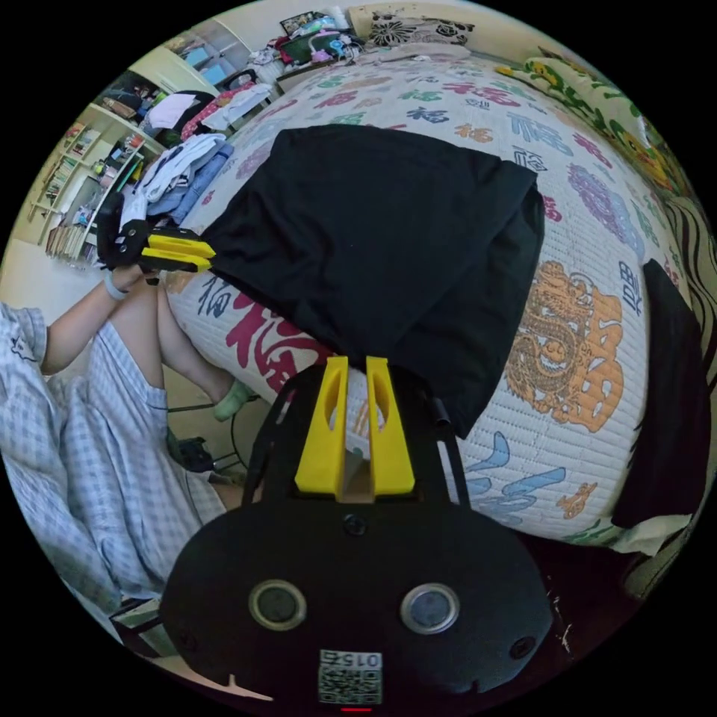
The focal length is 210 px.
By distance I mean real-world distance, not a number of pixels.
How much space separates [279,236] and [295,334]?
12.3cm

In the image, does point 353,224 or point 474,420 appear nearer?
point 474,420

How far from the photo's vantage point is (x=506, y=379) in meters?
0.14

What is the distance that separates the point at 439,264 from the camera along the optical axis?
15.6 cm

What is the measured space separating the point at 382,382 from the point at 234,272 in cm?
24.4

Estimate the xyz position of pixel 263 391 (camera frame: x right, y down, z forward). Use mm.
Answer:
(-115, 33, 229)

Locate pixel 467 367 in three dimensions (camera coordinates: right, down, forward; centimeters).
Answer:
(8.2, 0.3, 14.9)

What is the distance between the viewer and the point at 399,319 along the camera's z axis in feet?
0.54

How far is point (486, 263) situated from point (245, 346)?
264 mm

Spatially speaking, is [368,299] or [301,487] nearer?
[301,487]

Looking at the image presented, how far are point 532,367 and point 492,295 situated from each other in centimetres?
6.8

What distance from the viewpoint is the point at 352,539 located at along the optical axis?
0.04 metres

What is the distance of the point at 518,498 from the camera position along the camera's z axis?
13.5cm

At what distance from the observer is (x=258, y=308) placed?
0.710 ft

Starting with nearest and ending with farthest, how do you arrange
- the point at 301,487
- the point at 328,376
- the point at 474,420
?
the point at 301,487 < the point at 328,376 < the point at 474,420

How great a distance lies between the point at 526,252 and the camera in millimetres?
136

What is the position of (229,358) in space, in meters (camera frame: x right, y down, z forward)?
(-0.171, -0.007, 0.242)

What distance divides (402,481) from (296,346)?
0.17 metres

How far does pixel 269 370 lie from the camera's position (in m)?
0.21

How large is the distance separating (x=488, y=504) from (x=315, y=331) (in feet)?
0.75

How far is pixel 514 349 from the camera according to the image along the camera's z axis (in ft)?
0.47

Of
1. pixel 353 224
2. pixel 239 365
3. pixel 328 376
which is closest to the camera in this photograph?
pixel 328 376

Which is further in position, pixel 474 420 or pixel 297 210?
pixel 297 210
